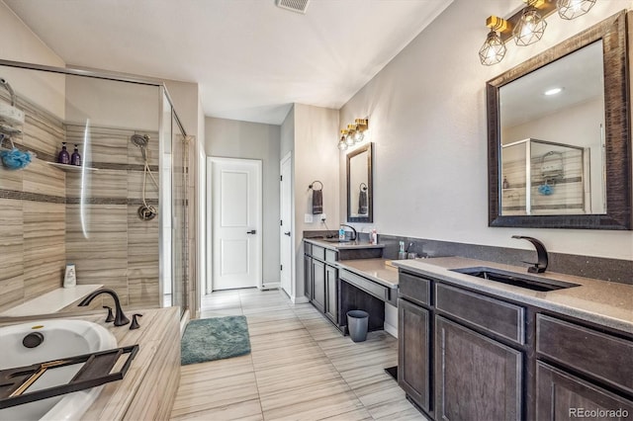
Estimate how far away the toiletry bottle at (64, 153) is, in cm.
258.0
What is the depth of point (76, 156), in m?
2.65
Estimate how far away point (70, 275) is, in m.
2.62
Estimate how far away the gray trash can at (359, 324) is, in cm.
260.0
